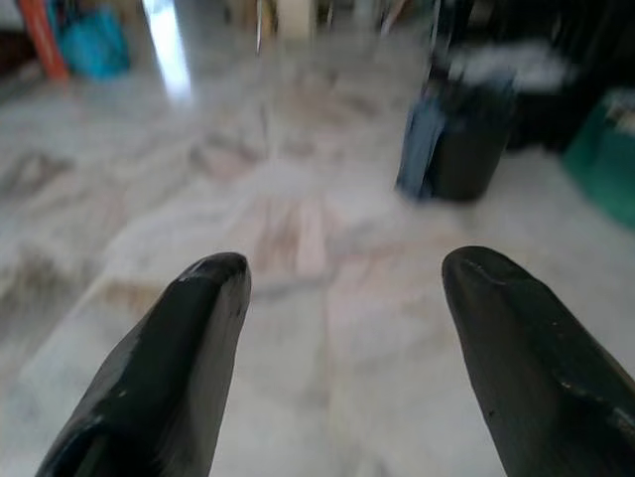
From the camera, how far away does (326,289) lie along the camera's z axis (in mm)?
969

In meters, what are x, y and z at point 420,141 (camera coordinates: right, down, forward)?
(0.281, -0.253, 1.074)

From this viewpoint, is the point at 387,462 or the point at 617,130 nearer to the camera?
the point at 387,462

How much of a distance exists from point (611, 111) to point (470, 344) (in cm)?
137.1

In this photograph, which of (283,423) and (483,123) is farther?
(483,123)

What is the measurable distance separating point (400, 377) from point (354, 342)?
11.9 cm

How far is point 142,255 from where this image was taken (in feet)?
3.50

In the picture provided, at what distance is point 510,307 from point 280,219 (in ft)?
3.61

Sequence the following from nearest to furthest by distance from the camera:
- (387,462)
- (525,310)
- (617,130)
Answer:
(525,310)
(387,462)
(617,130)

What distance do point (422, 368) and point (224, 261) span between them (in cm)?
82.5

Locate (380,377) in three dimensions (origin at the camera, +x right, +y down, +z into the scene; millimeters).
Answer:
(133, 291, 824)

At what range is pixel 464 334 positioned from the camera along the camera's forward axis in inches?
3.61

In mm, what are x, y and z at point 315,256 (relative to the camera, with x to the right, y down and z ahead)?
(-3, 55, 1047)

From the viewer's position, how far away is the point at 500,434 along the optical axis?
0.07 m

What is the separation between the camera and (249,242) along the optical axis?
1092 mm

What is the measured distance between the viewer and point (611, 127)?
111.4 cm

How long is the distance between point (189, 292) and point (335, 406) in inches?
30.88

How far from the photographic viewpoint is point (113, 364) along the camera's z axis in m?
0.06

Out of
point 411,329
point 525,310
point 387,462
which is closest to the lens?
point 525,310

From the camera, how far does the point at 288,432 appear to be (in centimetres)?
75.4

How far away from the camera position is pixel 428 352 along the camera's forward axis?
33.69 inches

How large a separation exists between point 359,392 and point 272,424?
182mm
